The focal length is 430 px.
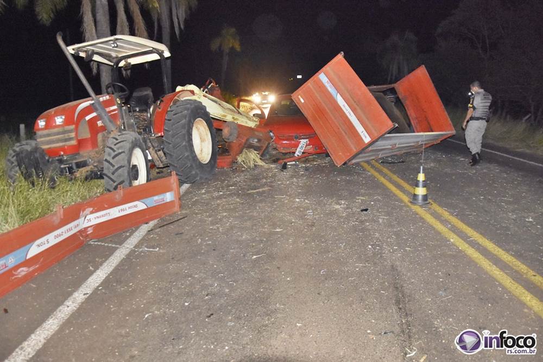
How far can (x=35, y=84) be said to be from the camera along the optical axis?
34.9m

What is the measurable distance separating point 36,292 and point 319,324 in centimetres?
274

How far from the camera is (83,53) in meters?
7.11

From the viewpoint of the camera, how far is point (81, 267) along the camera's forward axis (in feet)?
15.4

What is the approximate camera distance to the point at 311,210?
661 centimetres

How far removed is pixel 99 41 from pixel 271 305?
196 inches

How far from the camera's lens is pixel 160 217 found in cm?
638

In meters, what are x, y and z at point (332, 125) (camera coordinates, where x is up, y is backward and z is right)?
(1.16, -9.01, 1.27)

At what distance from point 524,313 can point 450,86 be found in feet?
112

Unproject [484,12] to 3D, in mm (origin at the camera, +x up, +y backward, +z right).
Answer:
(11011, -28062, 13906)

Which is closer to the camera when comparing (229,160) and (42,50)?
(229,160)

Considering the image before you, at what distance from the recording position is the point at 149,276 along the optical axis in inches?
175

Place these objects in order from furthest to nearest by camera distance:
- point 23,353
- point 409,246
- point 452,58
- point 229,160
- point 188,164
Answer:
point 452,58, point 229,160, point 188,164, point 409,246, point 23,353

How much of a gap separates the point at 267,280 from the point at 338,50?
70.0 meters

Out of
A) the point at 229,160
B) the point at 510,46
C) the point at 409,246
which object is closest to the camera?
the point at 409,246

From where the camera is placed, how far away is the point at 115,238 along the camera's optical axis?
5.54m

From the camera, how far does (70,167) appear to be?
6.51m

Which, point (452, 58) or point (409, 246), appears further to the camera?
point (452, 58)

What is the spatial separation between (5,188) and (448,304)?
5.87 metres

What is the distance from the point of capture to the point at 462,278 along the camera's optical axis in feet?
13.8

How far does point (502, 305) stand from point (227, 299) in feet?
7.88

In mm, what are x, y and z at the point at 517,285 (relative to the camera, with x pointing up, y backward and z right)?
(-980, -4012, 2303)

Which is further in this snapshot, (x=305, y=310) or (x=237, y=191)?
(x=237, y=191)
